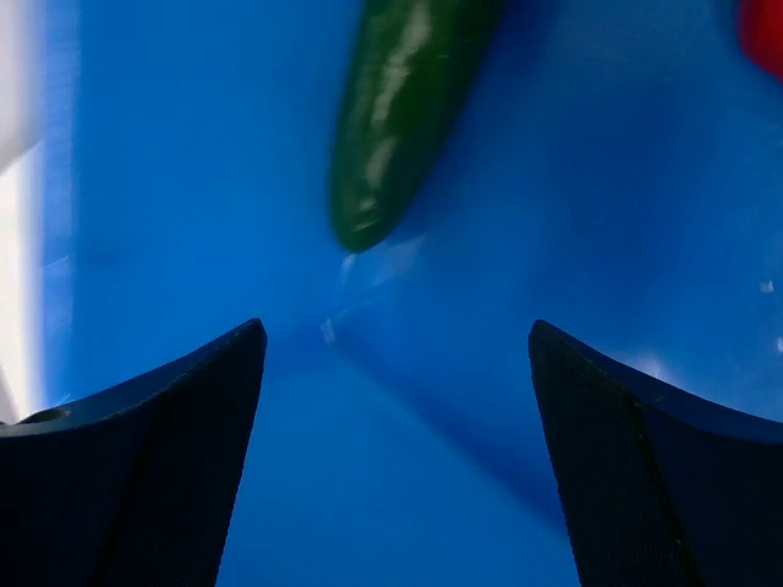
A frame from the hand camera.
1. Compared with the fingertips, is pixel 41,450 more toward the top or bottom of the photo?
Bottom
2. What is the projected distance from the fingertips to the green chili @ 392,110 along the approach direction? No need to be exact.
About 8 centimetres
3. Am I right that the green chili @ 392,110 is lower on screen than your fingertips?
No
